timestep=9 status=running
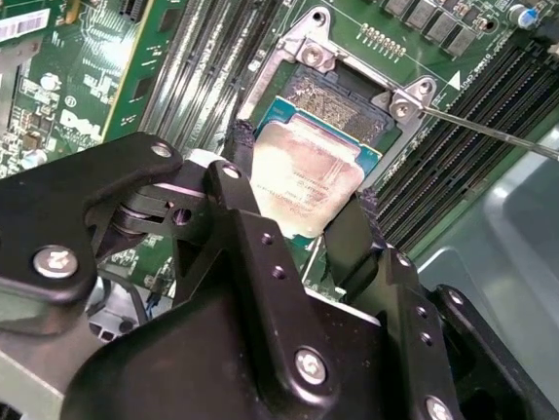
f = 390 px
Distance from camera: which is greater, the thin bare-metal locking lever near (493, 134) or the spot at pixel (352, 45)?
The spot at pixel (352, 45)
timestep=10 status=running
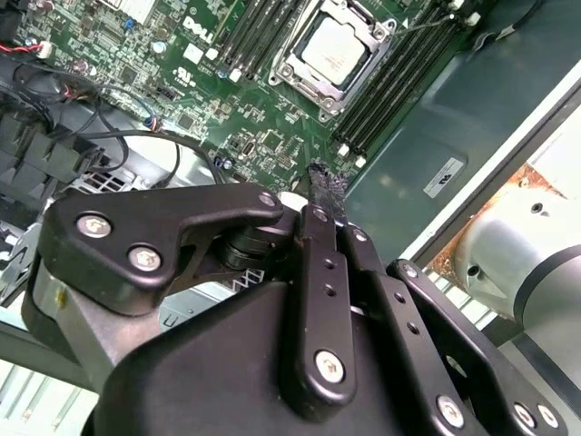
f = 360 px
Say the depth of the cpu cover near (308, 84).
Approximately 12.3 inches
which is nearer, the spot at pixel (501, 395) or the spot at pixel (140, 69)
The spot at pixel (501, 395)
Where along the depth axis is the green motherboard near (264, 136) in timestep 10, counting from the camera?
Approximately 13.2 inches
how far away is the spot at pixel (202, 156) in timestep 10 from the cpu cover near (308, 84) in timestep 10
Approximately 4.4 inches
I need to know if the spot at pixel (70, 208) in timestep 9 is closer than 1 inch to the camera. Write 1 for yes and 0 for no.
0
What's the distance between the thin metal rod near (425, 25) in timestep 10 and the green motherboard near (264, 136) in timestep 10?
Approximately 6.5 inches
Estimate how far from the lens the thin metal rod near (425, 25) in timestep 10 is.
Approximately 11.8 inches
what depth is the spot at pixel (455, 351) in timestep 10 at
Approximately 3.9 inches
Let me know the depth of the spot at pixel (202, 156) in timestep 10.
Approximately 12.7 inches
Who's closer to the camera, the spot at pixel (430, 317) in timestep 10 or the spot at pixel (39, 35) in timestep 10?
The spot at pixel (430, 317) in timestep 10
